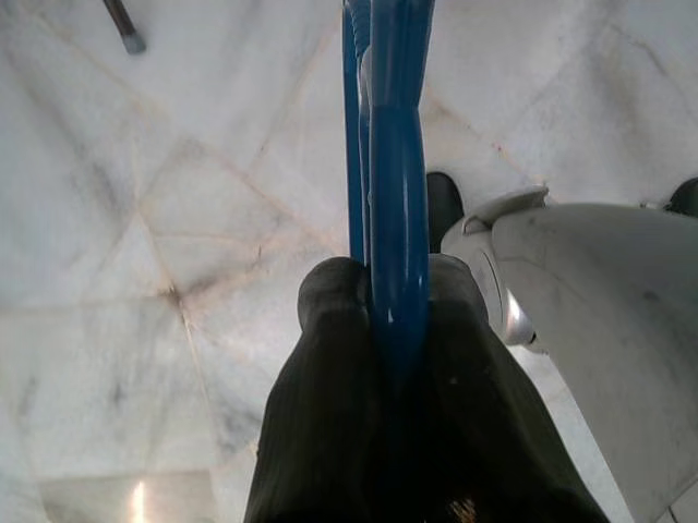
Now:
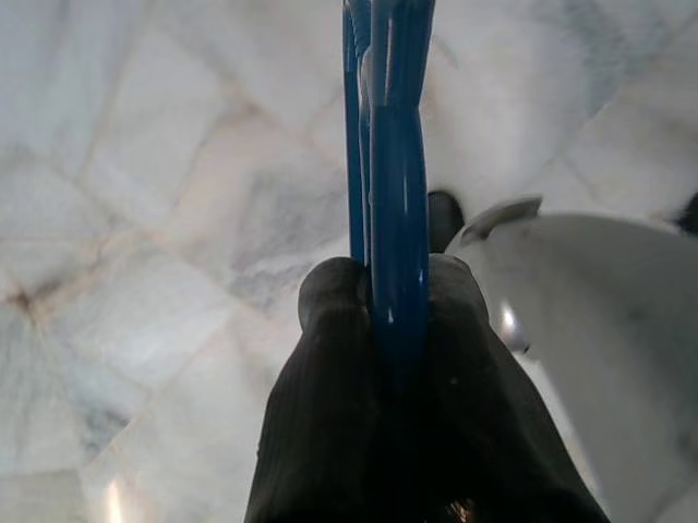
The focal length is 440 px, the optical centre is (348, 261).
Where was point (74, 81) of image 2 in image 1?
[256, 75]
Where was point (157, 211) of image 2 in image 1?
[328, 211]
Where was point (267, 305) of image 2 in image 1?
hidden
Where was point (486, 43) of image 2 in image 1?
out of view
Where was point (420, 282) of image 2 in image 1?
on the gripper
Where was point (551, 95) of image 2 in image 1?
out of view
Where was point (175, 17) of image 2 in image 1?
hidden
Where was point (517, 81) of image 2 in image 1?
out of view
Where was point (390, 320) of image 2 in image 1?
on the gripper
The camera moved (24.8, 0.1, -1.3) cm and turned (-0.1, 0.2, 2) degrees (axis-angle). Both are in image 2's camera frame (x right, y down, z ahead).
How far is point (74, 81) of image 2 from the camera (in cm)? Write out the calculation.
Match in image 1: (256, 75)
Lens distortion: small
With the camera's turn undone = (256, 75) rotated by (0.1, -0.2, -2) degrees = (248, 77)
Shift in x = 248 − 74 = 174 px
Pixels from centre = 248 − 348 = -100 px
Depth = (focal length × move right − pixels from centre × move ahead) ÷ shift = (440 × 24.8 − (-100) × (-1.3)) ÷ 174 = (10912 − 130) ÷ 174 = 10782 ÷ 174 = 62.0 cm
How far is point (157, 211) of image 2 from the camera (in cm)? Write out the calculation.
Match in image 1: (328, 211)
Lens distortion: small
With the camera's turn undone = (328, 211) rotated by (0.1, -0.2, -2) degrees = (325, 211)
Shift in x = 325 − 157 = 168 px
Pixels from centre = 325 − 348 = -23 px
Depth = (focal length × move right − pixels from centre × move ahead) ÷ shift = (440 × 24.8 − (-23) × (-1.3)) ÷ 168 = (10912 − 29.9) ÷ 168 = 10882.1 ÷ 168 = 64.8 cm
